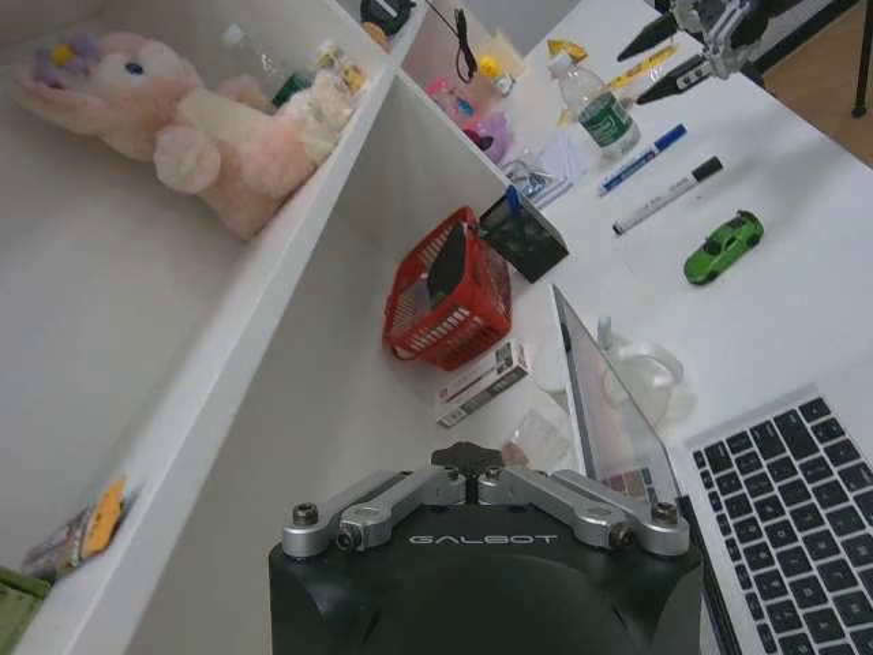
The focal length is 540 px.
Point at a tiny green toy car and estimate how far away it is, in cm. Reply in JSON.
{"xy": [741, 232], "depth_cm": 51.6}
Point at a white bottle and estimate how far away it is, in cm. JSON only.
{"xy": [589, 98], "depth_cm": 76.9}
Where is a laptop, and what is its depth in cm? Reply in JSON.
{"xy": [771, 487], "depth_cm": 37.1}
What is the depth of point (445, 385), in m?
0.815
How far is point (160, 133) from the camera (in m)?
0.566
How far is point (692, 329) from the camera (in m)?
0.520
